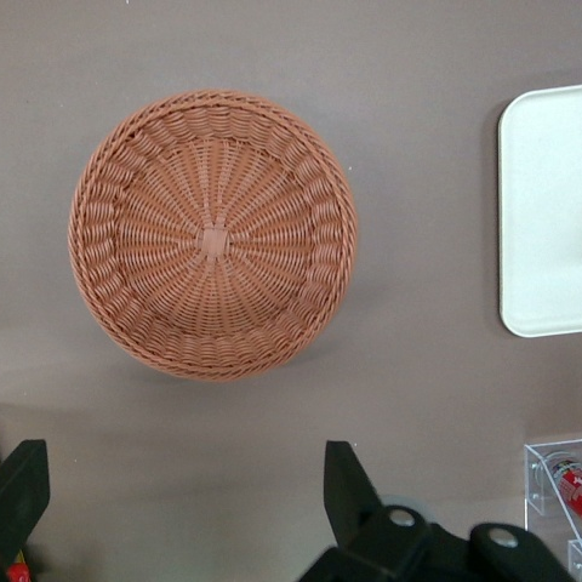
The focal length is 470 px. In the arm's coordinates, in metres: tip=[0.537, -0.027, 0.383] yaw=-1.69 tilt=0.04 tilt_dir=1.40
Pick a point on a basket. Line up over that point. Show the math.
Basket: pixel (214, 237)
Where the gripper would land: (226, 290)
Gap right in the picture ≈ -0.013 m
Gap up in the picture ≈ 0.059 m
Picture right, in the arm's axes = (cos(yaw), sin(yaw)) = (cos(-1.69), sin(-1.69)) = (-0.119, -0.993)
Picture up, in the arm's axes = (-sin(yaw), cos(yaw)) = (0.993, -0.119)
Move = gap right * picture right + gap up * picture up = -0.013 * (-0.119, -0.993) + 0.059 * (0.993, -0.119) = (0.060, 0.006) m
Target = tip + move = (0.537, -0.027) + (0.060, 0.006) = (0.597, -0.021) m
Distance to move = sqrt(0.060^2 + 0.006^2) = 0.060 m
Lined up to begin with (within 0.02 m)? 0.060 >= 0.02, so no
